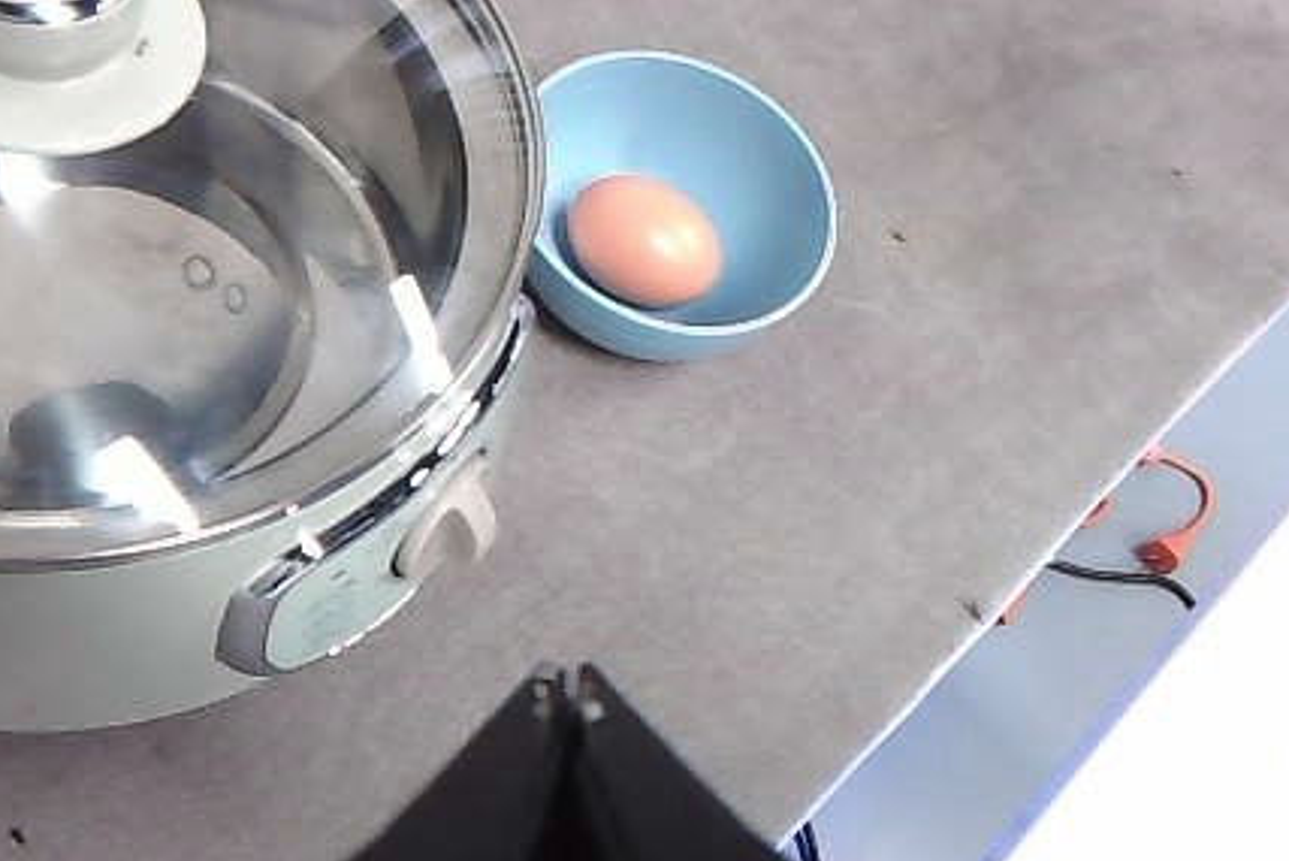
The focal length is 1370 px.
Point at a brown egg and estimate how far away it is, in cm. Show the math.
Location: (641, 240)
Edge pixels: (585, 184), (696, 295)
Span in the image = sqrt((696 - 585)**2 + (295 - 184)**2) = 157 px
Physical span ~ 5.6 cm
Depth = focal length * physical span / span in the image = 1370 * 5.6 / 157 = 48.9 cm
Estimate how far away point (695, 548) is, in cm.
47.2
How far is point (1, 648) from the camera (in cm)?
30.8
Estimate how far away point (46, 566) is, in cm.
28.0
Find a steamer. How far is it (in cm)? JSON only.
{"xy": [34, 587], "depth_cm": 28.6}
